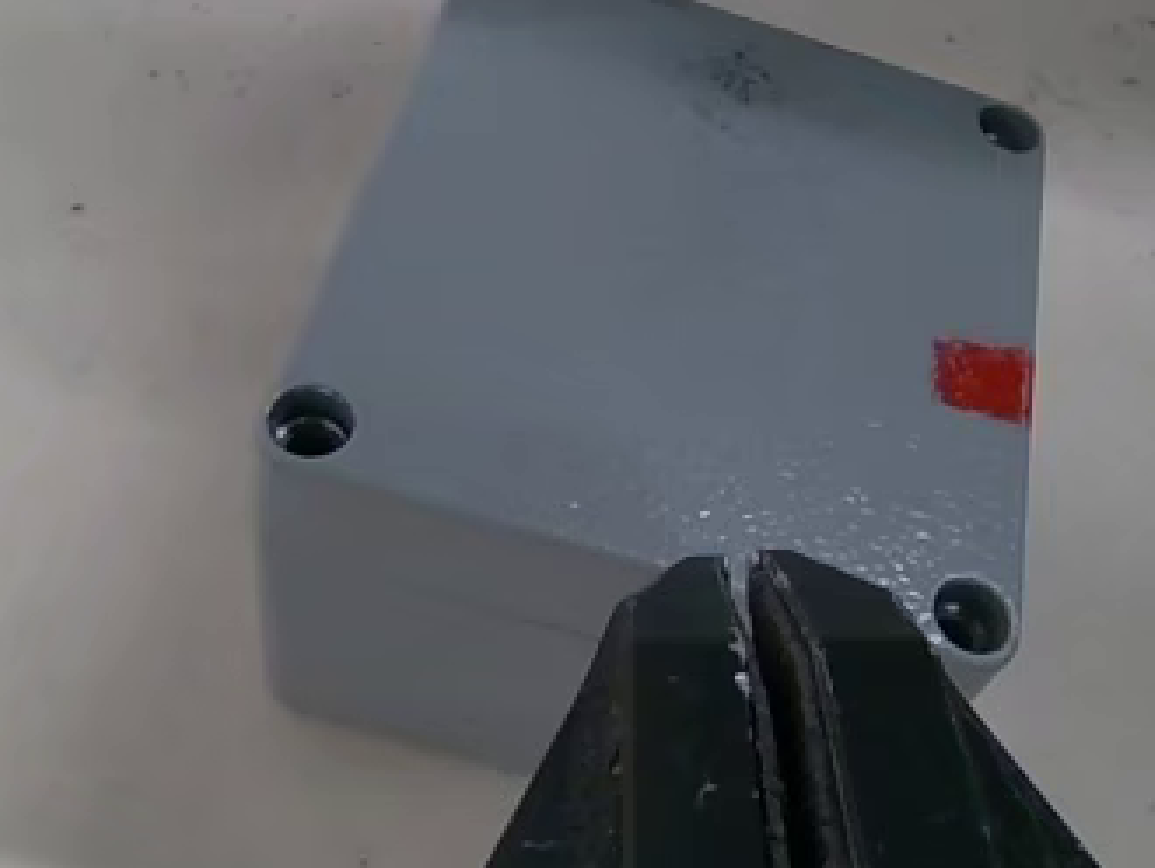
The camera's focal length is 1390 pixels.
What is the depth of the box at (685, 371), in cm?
13.8
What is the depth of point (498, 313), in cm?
13.1
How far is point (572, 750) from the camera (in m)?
0.075
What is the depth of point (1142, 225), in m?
0.238
